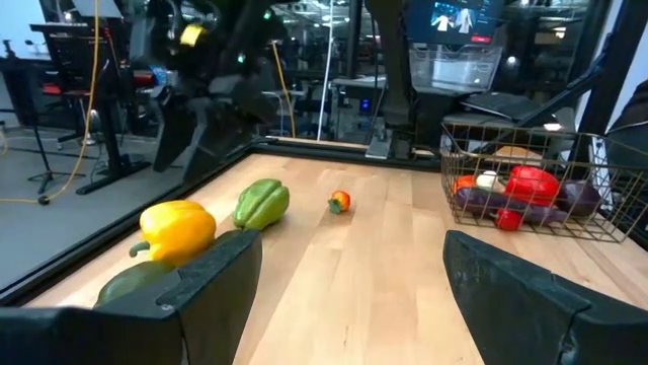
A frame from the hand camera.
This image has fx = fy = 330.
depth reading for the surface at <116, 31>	2.136 m
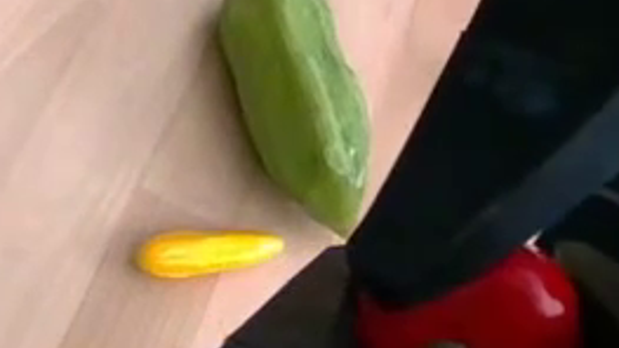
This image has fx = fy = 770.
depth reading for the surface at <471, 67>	0.095 m
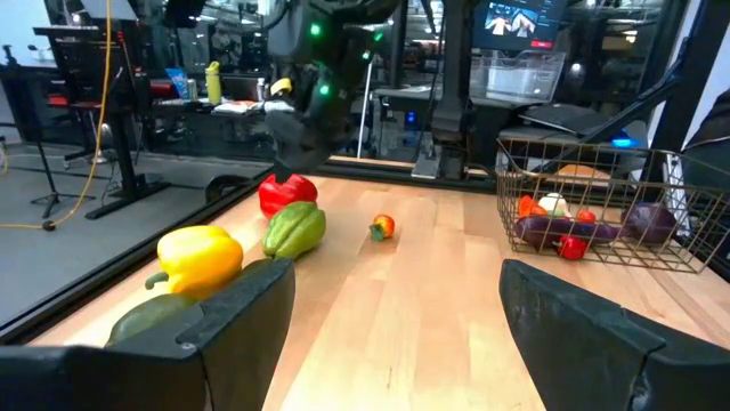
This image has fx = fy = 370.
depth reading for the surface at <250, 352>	0.075 m
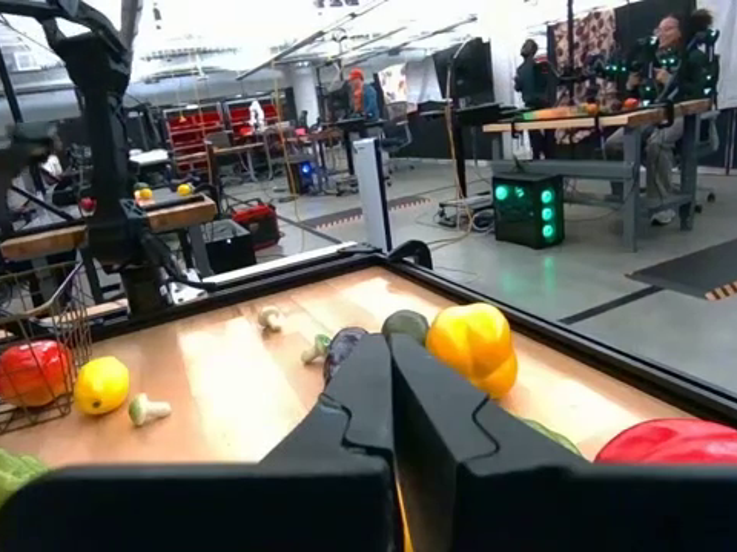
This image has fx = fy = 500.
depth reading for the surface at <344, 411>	0.071 m
